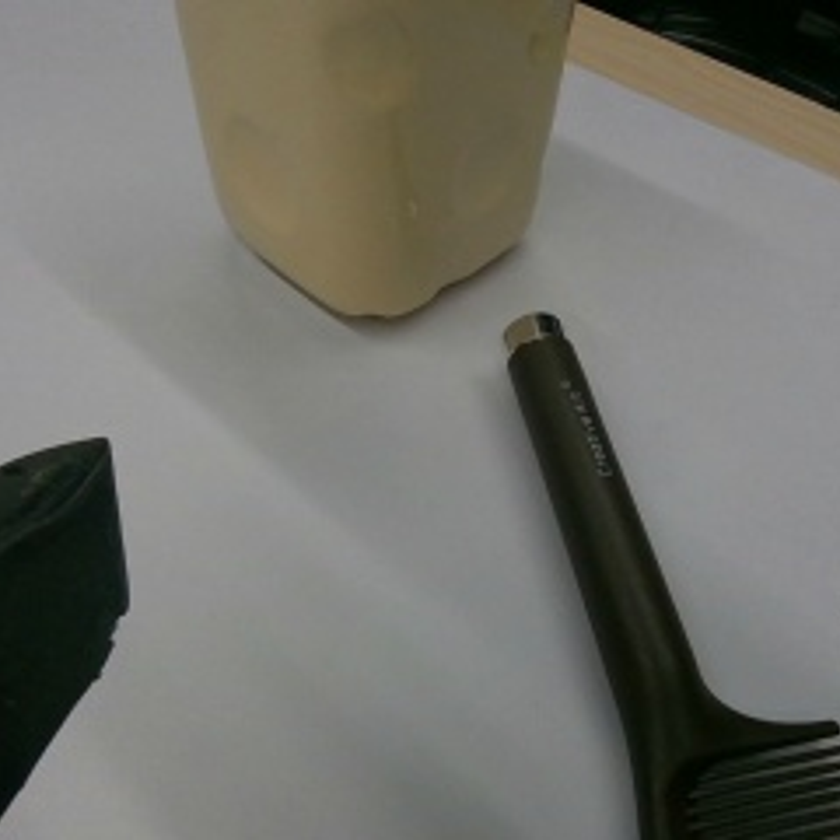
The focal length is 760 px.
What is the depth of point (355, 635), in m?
0.169
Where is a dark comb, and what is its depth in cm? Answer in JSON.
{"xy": [743, 778], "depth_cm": 14.0}
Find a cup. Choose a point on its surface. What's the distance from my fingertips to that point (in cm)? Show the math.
Where the fingertips would meet: pixel (485, 463), depth ≈ 11.2 cm
Cup: pixel (379, 99), depth ≈ 16.6 cm
Ahead = object depth - fingertip depth = 16.6 - 11.2 = 5.4 cm
Right of the fingertips ≈ -1.9 cm
Down from the fingertips ≈ -7.6 cm
Total distance = √(ahead² + right² + down²) = √(5.4² + (-1.9)² + (-7.6)²) = 9.5 cm
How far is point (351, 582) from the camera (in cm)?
17.7
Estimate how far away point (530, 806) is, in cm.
14.9
